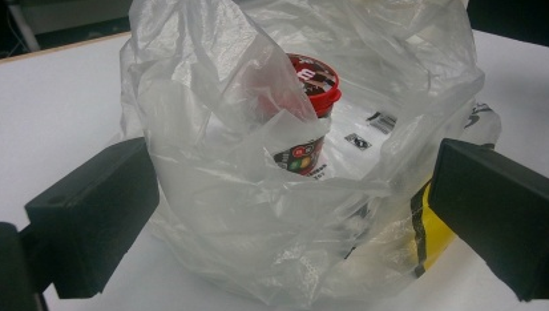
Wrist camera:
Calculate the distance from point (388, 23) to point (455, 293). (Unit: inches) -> 9.5
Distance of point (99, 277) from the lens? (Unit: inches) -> 2.5
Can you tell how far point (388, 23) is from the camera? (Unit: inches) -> 11.2
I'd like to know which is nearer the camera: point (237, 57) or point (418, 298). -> point (237, 57)
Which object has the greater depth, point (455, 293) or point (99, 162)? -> point (455, 293)
